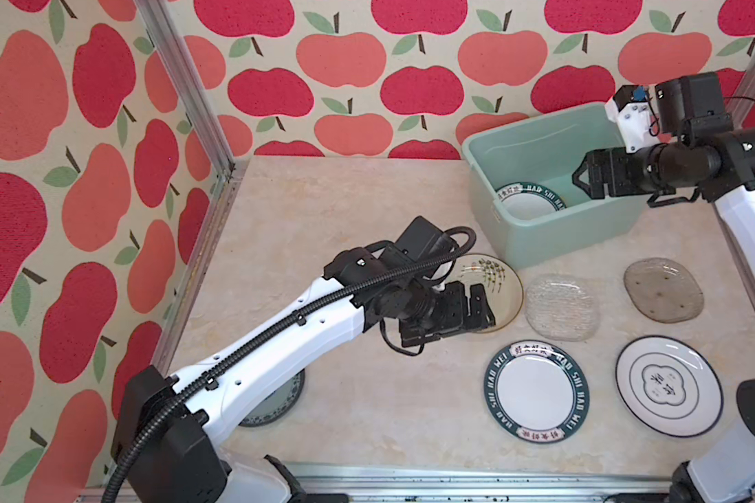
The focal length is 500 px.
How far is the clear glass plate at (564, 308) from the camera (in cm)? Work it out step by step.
Actual size: about 14.4 cm
Edge pixels: (564, 272), (564, 343)
Size in the image = 343 - 272 = 71 px
Distance = focal length * actual size / size in the image = 500 * 14.4 / 71 = 101.4 cm
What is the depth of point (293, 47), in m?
1.034
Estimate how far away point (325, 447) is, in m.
0.829
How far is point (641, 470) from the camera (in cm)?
80.6
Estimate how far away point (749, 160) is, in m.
0.490
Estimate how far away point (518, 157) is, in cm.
105.6
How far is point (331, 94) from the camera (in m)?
1.120
